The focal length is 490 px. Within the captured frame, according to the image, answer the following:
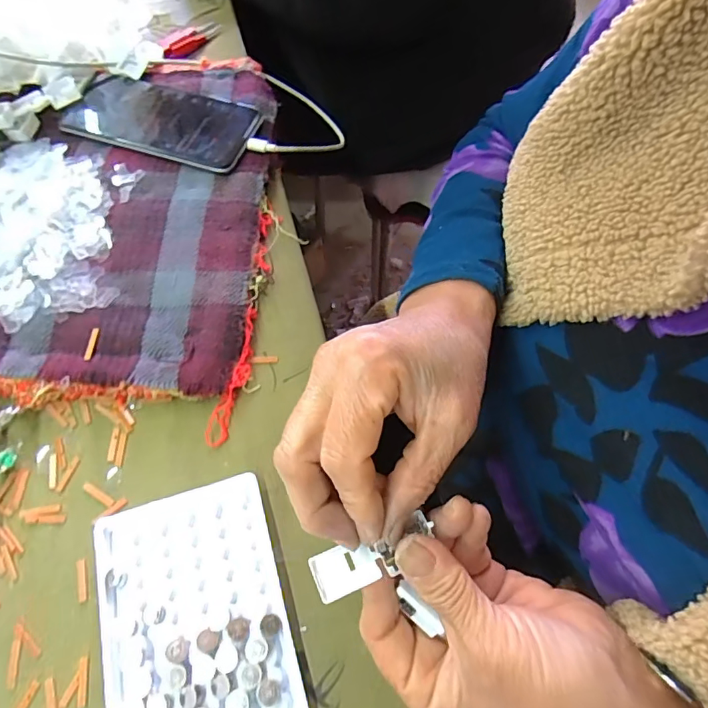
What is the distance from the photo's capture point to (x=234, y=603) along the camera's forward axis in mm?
263

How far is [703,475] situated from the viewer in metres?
0.208

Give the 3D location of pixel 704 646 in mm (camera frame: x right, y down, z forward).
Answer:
(124, 103, 173)

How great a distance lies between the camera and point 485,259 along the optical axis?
0.885 ft

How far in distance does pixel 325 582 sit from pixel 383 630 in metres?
0.036

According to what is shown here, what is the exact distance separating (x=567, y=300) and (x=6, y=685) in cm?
34.4

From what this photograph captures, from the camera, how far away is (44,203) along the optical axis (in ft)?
1.212

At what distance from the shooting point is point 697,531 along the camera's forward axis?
8.11 inches

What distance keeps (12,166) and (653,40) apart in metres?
0.435

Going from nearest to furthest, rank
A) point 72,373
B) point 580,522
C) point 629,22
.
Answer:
point 629,22 < point 580,522 < point 72,373

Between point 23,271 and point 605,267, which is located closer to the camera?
point 605,267

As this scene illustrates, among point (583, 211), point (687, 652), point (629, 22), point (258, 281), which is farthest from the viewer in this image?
point (258, 281)

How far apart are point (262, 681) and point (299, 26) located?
613 mm

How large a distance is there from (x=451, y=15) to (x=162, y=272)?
1.695 feet

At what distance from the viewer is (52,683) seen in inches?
9.86

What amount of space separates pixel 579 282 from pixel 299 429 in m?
0.150

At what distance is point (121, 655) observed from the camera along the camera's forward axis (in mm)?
249

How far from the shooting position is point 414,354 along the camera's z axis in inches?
7.83

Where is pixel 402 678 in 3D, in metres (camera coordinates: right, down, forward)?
(0.021, 0.140, 0.210)

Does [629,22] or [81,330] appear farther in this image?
[81,330]

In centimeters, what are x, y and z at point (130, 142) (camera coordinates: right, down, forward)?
(-18.5, -17.5, 40.4)

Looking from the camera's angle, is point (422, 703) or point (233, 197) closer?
point (422, 703)

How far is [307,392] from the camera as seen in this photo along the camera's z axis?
8.08 inches
